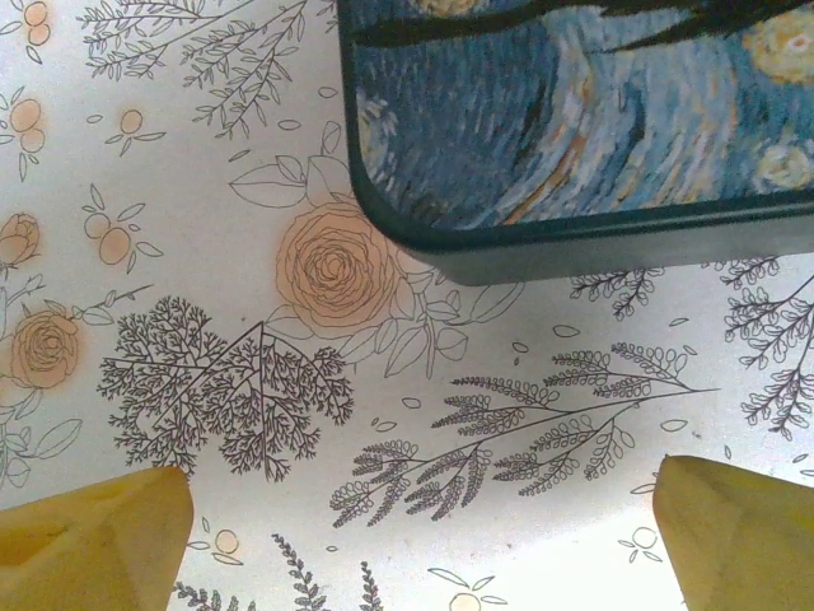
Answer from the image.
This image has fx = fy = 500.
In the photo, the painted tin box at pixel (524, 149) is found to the right of the gripper.
